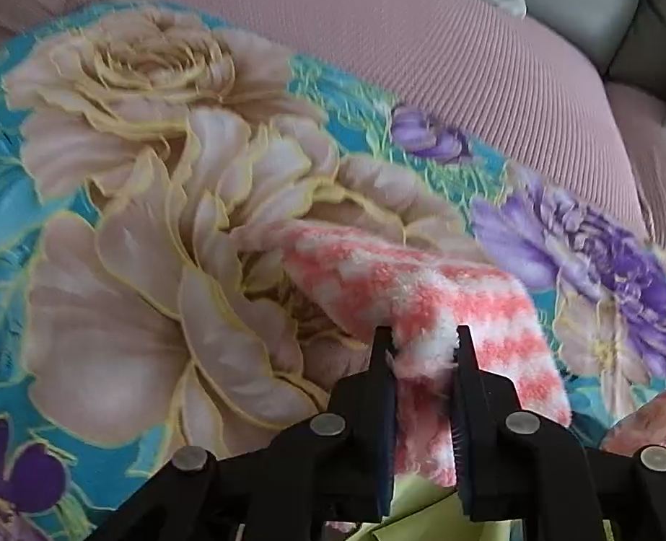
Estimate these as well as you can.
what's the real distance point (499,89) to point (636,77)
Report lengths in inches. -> Roughly 22.3 inches.
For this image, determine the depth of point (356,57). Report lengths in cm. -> Roughly 38.0 centimeters.
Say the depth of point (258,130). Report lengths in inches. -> Roughly 10.8 inches.
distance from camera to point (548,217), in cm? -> Roughly 30.7 centimeters.
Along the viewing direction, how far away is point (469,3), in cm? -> Roughly 54.5 centimeters.
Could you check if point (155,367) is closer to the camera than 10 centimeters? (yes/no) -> No.
